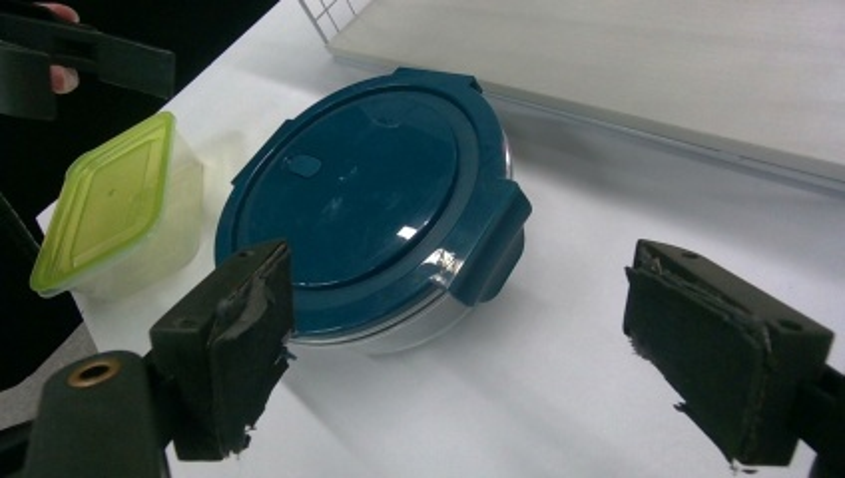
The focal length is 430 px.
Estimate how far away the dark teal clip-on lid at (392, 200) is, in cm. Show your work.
Physical size ~ 14.2 cm
Edges: (216, 260), (509, 162)
Size in pixels = sqrt((509 - 216)**2 + (260 - 162)**2) = 309 px
Distance from the camera = focal length * physical size / size in pixels = 430 * 14.2 / 309 = 19.8 cm
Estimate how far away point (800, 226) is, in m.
0.184
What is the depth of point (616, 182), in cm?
22.8
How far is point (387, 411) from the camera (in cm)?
20.8
